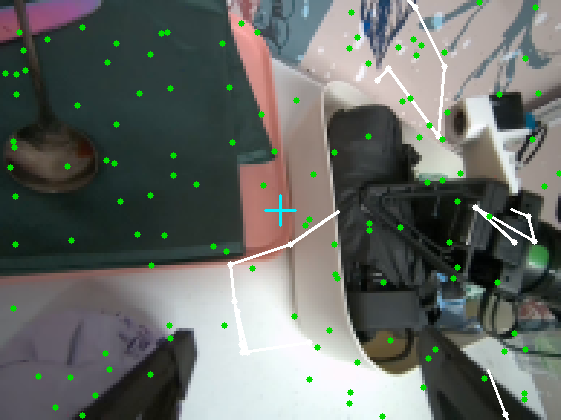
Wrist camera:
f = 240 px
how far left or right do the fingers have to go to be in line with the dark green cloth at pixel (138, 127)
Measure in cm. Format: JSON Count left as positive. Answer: {"left_cm": 12.7}
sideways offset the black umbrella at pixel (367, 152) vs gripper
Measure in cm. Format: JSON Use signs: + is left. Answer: {"left_cm": -4.7}
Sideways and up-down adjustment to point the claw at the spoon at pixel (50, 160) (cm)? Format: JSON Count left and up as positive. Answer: {"left_cm": 14.7, "up_cm": 4.8}
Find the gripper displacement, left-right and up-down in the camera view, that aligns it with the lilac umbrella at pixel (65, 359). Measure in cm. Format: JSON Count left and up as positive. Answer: {"left_cm": 9.9, "up_cm": -0.9}
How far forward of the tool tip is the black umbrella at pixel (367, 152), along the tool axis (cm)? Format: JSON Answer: {"answer_cm": 11.6}
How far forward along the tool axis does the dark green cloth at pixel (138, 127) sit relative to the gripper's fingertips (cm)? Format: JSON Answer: {"answer_cm": 12.2}
